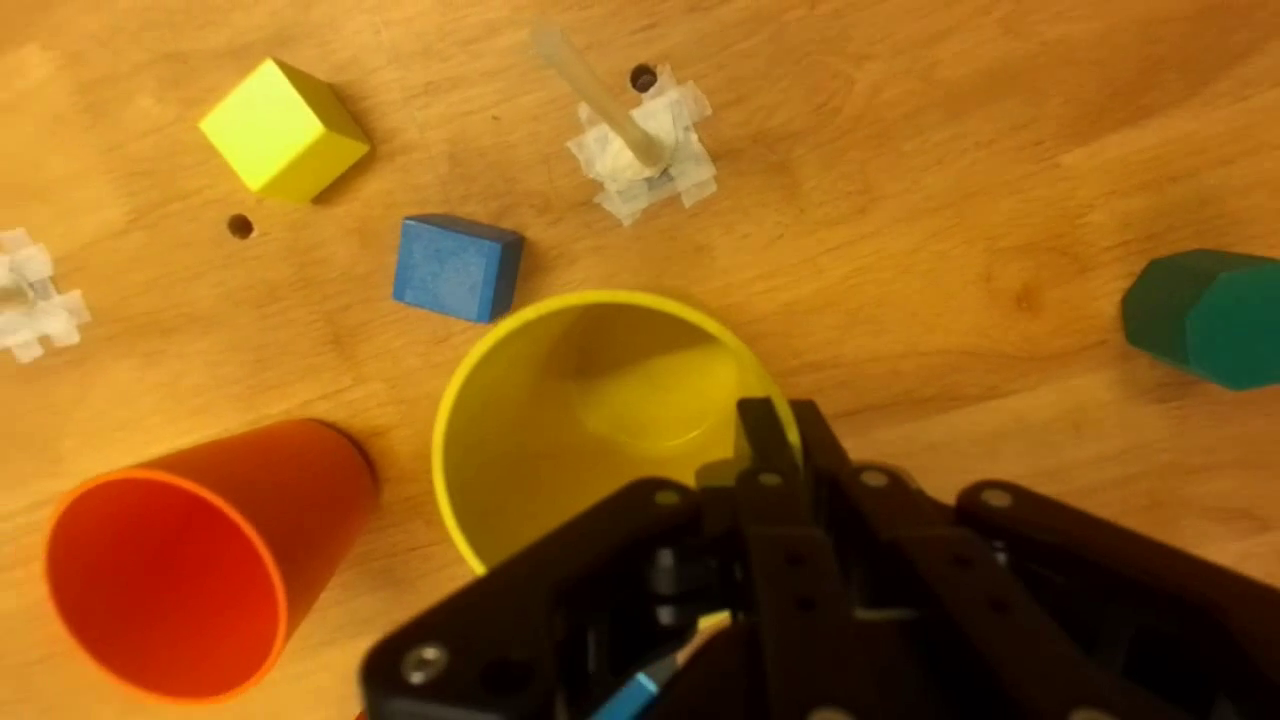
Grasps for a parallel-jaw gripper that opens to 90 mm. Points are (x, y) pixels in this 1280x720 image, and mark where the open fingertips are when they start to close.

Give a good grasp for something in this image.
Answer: [[233, 205], [385, 68]]

